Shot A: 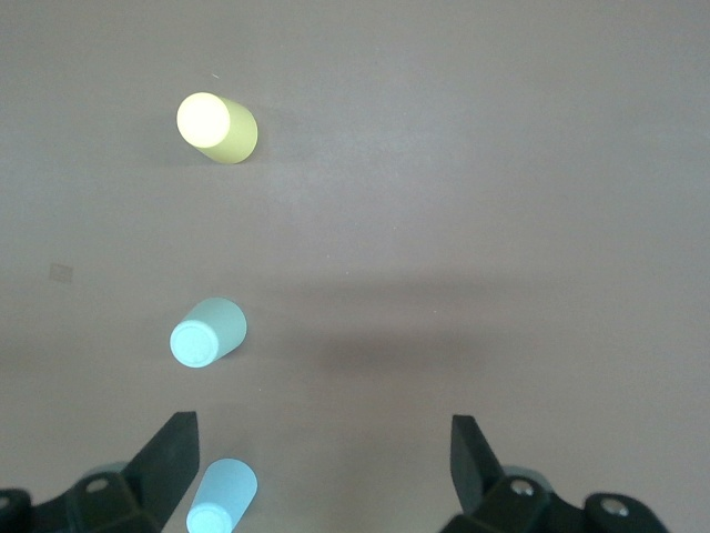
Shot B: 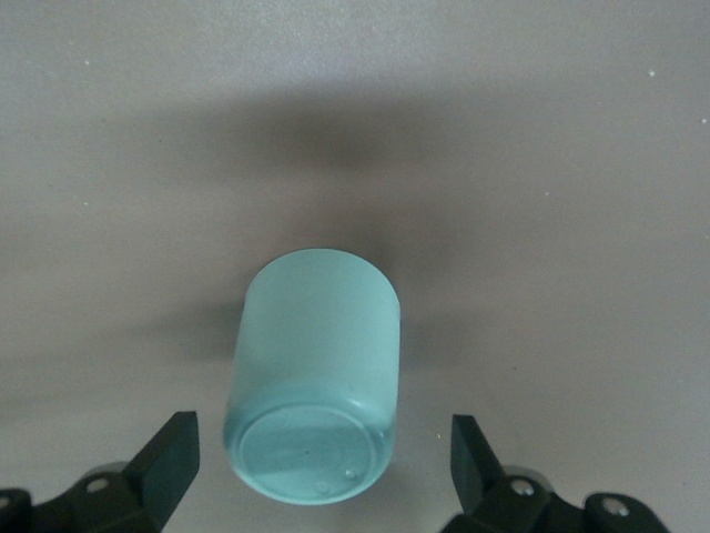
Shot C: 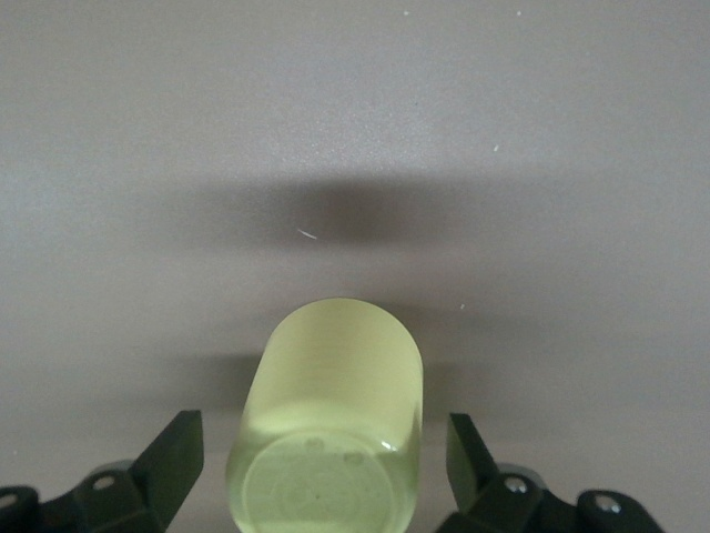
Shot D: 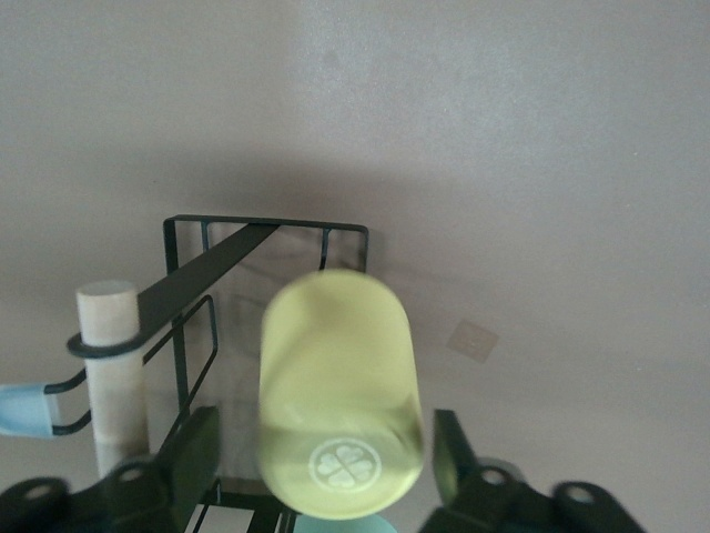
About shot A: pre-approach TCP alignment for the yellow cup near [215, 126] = left: 0.135 m, then up: 0.174 m
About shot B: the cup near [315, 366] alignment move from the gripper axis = left: 0.002 m, then up: 0.033 m
